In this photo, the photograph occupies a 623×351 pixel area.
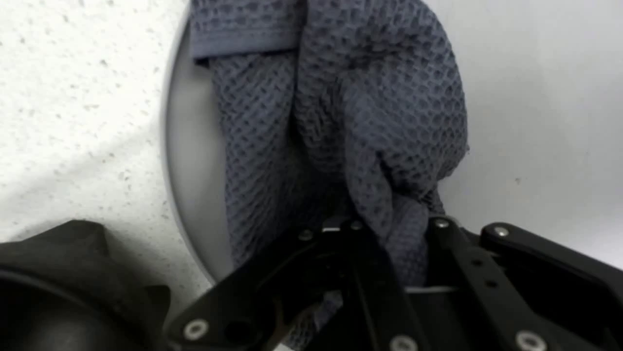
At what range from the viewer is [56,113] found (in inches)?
6.59

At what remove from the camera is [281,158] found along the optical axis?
144mm

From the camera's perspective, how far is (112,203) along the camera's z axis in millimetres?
185

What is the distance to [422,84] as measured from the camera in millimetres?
127

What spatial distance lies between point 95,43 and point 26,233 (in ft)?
0.365

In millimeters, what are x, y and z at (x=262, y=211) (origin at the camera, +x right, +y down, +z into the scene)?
(-21, 16, 143)

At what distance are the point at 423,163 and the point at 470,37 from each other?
0.070 m

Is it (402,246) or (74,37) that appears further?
(74,37)

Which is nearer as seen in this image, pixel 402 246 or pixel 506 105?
pixel 402 246

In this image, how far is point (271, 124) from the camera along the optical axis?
0.134 meters

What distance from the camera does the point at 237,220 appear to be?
0.142 metres

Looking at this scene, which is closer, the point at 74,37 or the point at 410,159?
the point at 410,159

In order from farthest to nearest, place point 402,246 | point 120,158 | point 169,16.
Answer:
1. point 120,158
2. point 169,16
3. point 402,246

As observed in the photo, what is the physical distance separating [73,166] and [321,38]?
5.56 inches

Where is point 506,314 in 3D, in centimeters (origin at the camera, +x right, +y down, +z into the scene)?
(4.1, 3.1, 7.6)

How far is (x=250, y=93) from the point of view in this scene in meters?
0.132

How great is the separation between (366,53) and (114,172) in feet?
0.451

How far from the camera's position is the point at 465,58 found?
16.3 centimetres

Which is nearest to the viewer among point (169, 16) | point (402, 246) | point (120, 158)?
point (402, 246)

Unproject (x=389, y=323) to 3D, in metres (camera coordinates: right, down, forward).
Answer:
(0.015, 0.032, 0.074)

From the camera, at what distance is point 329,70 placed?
5.13 inches

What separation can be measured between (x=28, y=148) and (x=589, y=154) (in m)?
0.278

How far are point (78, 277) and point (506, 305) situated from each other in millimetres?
147
